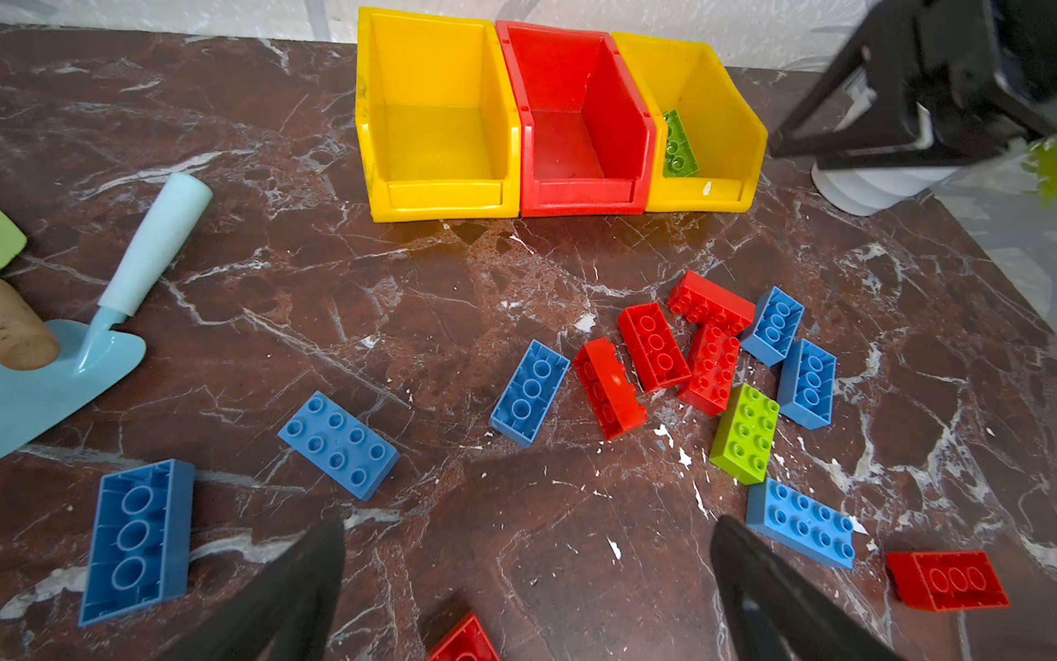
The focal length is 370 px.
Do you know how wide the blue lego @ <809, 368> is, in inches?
approx. 1.7 in

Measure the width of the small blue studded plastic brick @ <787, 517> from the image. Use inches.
approx. 1.4 in

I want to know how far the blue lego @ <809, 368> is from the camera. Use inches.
approx. 12.3 in

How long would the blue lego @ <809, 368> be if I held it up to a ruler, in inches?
approx. 2.8 in

